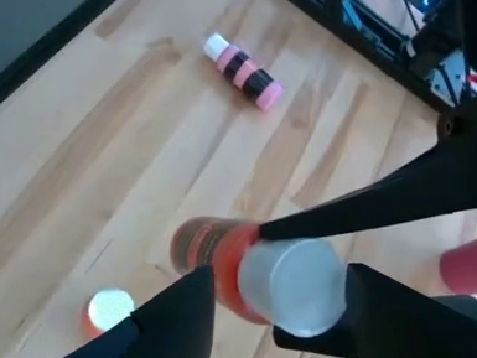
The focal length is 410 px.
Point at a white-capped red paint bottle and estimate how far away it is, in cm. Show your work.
Pixel: (247, 76)
Edges: (207, 39), (275, 101)
Span in the image = √((275 - 207)² + (101 - 39)²) = 92 px
True span ≈ 10.3 cm
Depth = focal length × true span / span in the image = 410 × 10.3 / 92 = 45.9 cm
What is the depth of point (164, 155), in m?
0.410
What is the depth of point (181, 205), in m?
0.398
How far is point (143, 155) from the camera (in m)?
0.401
